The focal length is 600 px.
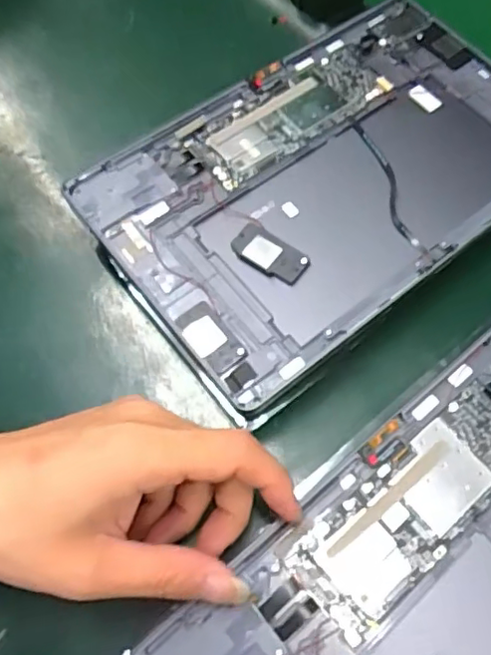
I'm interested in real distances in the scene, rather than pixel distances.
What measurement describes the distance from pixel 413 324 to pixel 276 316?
76 millimetres

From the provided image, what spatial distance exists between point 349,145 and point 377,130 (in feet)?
0.073

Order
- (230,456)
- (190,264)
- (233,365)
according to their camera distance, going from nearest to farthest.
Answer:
(230,456) < (233,365) < (190,264)

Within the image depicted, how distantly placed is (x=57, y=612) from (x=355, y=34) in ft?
1.186

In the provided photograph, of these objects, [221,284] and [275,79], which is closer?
[221,284]

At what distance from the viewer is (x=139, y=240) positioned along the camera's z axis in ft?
1.068

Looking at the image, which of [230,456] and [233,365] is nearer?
[230,456]

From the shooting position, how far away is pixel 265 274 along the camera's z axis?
309mm

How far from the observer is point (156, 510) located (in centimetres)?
27.6

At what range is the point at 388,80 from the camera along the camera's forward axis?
0.352m

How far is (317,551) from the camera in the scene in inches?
10.02

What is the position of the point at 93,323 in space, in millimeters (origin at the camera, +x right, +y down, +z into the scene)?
(-73, -3, 321)

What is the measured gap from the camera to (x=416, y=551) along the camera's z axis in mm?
250

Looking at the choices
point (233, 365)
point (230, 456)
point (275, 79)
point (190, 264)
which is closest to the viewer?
point (230, 456)

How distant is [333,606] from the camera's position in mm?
245

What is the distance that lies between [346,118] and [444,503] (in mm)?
224

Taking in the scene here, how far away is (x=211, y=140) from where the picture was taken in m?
0.343

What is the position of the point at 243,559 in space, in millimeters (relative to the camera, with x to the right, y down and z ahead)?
(2, 97, 254)

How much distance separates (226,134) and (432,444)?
8.12 inches

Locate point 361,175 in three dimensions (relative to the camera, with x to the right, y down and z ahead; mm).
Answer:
(67, -85, 326)

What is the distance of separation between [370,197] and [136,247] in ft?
0.419

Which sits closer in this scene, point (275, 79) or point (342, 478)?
point (342, 478)

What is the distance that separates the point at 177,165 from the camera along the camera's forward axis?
1.121 ft
